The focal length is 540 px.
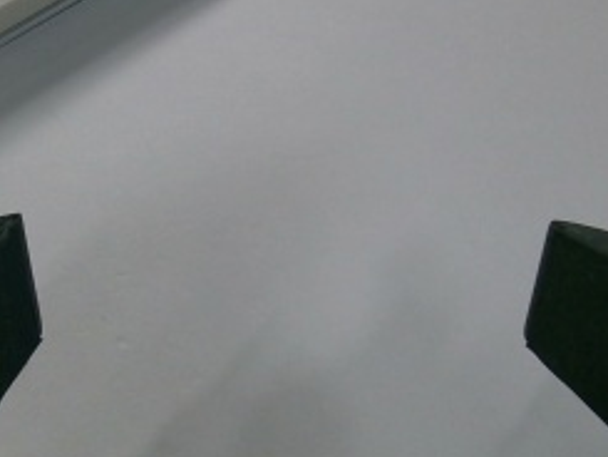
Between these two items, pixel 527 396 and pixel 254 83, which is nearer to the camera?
pixel 527 396

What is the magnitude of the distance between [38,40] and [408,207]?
0.555 ft

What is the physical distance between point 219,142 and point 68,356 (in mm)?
87

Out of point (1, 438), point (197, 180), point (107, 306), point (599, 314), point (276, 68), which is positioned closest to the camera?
point (599, 314)

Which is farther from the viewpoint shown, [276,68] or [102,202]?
[276,68]

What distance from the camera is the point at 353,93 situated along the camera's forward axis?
0.202 metres

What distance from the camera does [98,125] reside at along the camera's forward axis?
0.634 ft

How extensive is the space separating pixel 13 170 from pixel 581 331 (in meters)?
0.178

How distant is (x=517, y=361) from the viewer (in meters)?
0.144

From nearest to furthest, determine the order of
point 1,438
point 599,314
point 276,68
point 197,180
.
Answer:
point 599,314 < point 1,438 < point 197,180 < point 276,68

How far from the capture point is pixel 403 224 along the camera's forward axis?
0.168 meters

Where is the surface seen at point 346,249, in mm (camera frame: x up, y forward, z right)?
(-6, 163, 12)

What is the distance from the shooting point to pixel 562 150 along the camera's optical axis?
186 mm

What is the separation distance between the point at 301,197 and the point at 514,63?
0.328 ft

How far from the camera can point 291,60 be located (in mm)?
212

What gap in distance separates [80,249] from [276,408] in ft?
0.259

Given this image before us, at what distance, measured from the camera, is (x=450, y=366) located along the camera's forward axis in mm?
143

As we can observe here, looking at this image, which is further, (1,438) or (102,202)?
(102,202)

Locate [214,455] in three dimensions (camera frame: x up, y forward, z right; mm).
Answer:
(-56, 128, -22)

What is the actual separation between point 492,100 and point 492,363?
0.324 feet

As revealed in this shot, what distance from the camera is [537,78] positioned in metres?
0.206

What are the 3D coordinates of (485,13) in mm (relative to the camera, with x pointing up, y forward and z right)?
(86, 228, 72)

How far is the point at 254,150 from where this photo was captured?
0.186m
